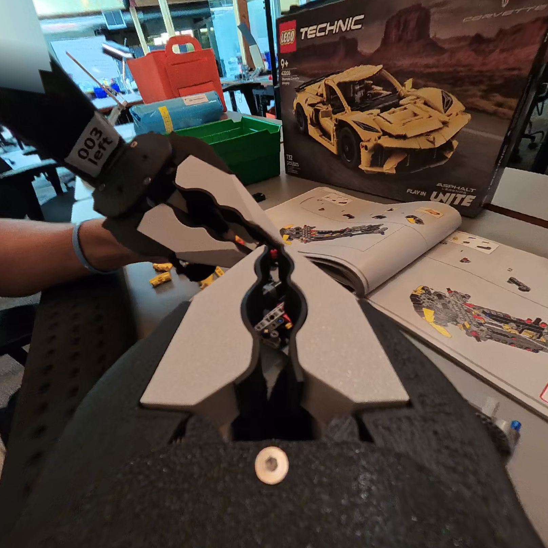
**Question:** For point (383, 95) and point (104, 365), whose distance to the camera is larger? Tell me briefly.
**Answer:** Farther: point (383, 95)

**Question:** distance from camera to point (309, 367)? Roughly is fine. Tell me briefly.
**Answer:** Looks like 7 cm.

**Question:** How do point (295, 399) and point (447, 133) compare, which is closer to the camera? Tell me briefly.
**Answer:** That would be point (295, 399).

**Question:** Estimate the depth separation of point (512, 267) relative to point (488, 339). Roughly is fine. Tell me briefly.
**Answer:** Roughly 6 cm.

